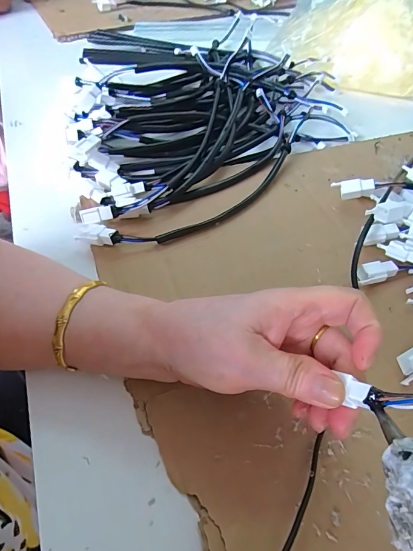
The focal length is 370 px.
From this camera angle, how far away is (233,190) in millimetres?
376

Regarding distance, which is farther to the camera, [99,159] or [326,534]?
[99,159]

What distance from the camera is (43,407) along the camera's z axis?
23.8 centimetres

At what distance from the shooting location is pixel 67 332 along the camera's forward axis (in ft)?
0.709

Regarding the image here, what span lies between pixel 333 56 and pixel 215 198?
337mm

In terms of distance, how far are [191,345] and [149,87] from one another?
42.2 centimetres

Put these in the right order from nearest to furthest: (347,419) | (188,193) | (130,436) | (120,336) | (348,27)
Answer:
(347,419)
(120,336)
(130,436)
(188,193)
(348,27)

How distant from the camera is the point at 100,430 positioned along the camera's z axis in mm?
232

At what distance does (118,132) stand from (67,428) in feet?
1.009

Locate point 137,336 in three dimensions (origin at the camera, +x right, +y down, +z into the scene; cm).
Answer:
(-3.9, 3.4, 20.4)

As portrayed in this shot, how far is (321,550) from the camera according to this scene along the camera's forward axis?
7.24 inches

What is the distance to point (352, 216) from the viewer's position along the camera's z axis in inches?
14.16

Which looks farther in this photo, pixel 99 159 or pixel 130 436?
pixel 99 159

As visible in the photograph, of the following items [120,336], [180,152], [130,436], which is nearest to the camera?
[120,336]

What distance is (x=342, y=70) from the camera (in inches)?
21.39

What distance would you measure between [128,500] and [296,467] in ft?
0.330

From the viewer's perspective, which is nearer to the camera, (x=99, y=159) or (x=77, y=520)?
(x=77, y=520)

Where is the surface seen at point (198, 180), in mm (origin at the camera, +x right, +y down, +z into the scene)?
(-8, -94, 375)

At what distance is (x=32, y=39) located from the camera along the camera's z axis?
650mm

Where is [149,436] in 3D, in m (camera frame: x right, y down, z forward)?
(-0.036, 0.103, 0.229)

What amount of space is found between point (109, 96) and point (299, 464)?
459 millimetres

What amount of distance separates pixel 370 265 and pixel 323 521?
0.195 meters

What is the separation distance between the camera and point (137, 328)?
0.204 metres
